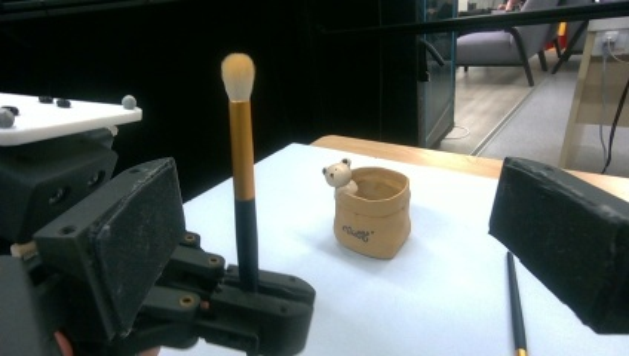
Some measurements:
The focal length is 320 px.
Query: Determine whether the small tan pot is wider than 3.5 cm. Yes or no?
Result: yes
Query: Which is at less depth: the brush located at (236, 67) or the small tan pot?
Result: the brush
